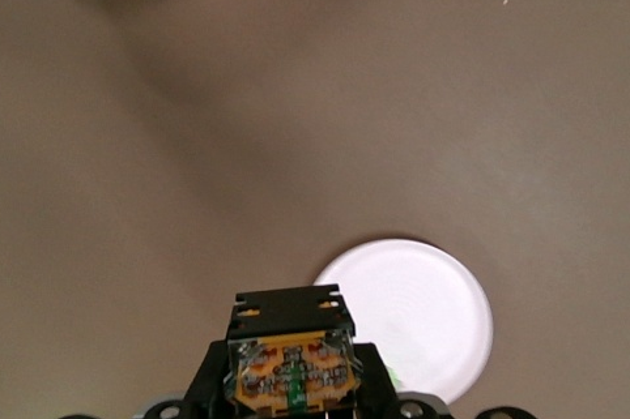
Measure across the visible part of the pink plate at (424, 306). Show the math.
Physical span: about 18.0 cm
Edge pixels: (363, 244), (473, 381)
Apparent span = sqrt((473 - 363)^2 + (381 - 244)^2) = 176 px
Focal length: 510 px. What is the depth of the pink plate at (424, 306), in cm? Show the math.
Distance = focal length * physical span / apparent span = 510 * 18.0 / 176 = 52.2 cm
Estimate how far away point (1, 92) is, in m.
0.522
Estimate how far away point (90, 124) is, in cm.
51.9
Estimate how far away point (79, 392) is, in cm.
55.3
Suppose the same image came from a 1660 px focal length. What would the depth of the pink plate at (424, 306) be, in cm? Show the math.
Distance = focal length * physical span / apparent span = 1660 * 18.0 / 176 = 169.8 cm
